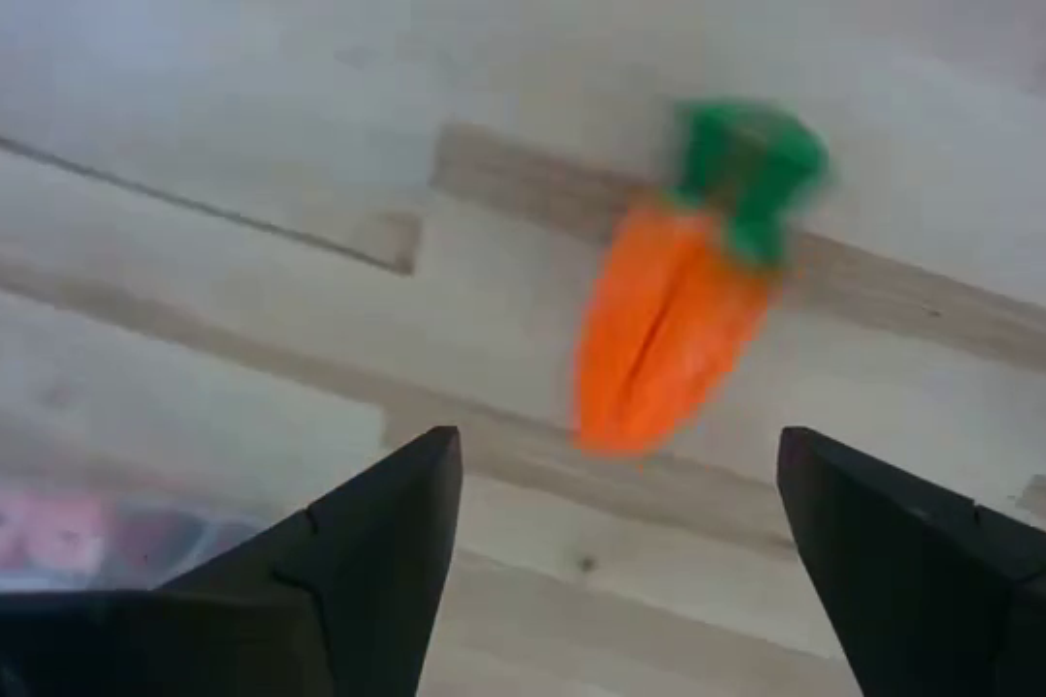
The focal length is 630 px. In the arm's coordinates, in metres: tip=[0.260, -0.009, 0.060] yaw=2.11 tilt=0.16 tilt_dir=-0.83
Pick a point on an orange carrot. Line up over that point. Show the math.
Orange carrot: at (669, 339)
Going straight down, the gripper lands at: (654, 349)
Gap right in the image ≈ 0.003 m
Gap up in the image ≈ 0.003 m
Image right, in the arm's axes = (cos(yaw), sin(yaw)) = (cos(2.11), sin(2.11)) = (-0.513, 0.858)
Image up, in the arm's axes = (-sin(yaw), cos(yaw)) = (-0.858, -0.513)
Move = gap right * image right + gap up * image up = 0.003 * (-0.513, 0.858) + 0.003 * (-0.858, -0.513) = (-0.004, 0.001) m
Target = tip + move = (0.260, -0.009) + (-0.004, 0.001) = (0.256, -0.008) m
Distance to move = sqrt((-0.004)^2 + 0.001^2) = 0.004 m
Already lined up (within 0.02 m)? 0.004 < 0.02, so yes
